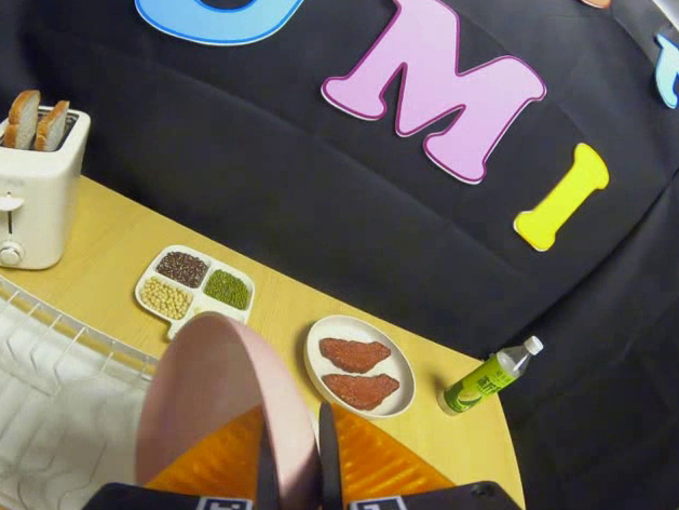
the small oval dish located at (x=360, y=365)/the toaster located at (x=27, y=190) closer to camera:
the toaster
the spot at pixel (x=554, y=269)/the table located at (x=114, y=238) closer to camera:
the table located at (x=114, y=238)
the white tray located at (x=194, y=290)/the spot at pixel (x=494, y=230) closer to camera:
the white tray located at (x=194, y=290)
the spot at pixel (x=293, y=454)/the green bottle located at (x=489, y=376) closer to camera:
the spot at pixel (x=293, y=454)
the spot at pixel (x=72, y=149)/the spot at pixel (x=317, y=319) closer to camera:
the spot at pixel (x=72, y=149)
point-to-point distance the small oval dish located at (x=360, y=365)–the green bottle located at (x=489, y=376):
207 millimeters
